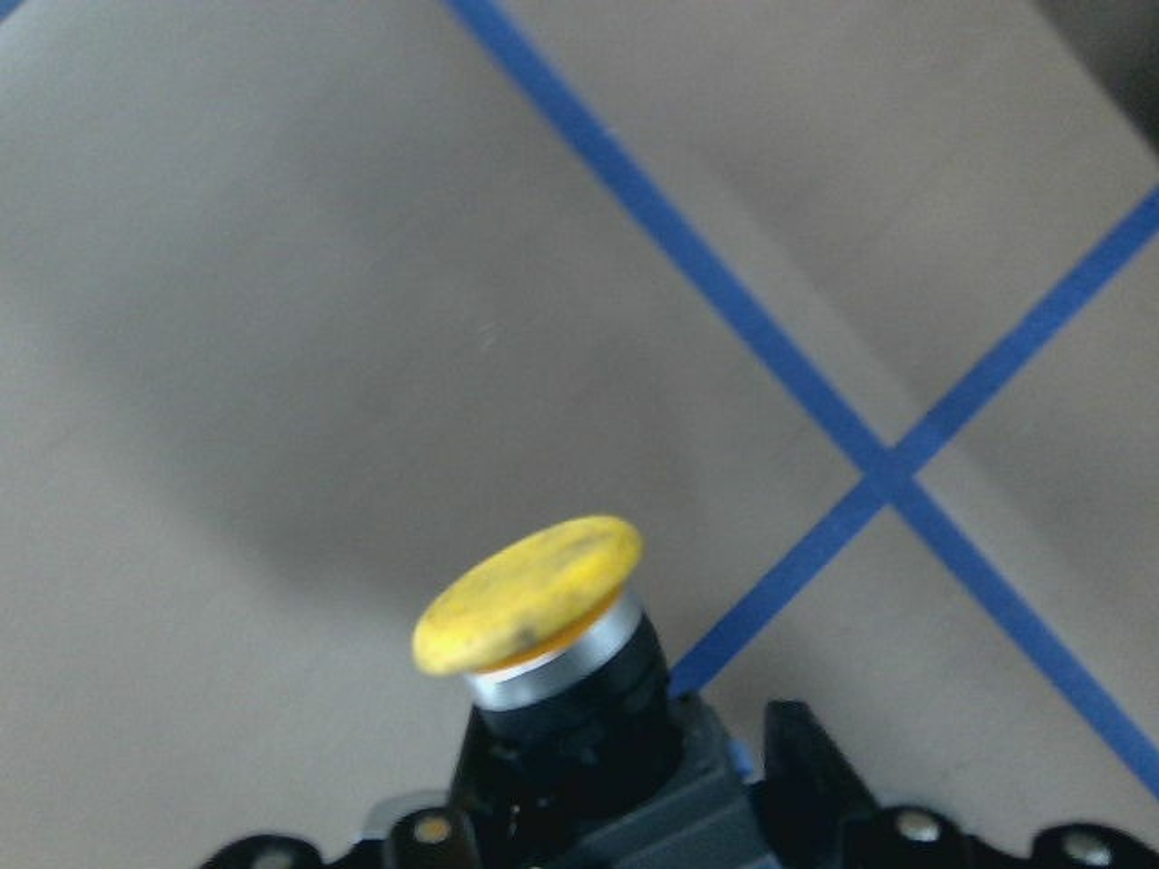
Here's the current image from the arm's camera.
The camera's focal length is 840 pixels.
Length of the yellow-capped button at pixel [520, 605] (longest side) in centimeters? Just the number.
4.2
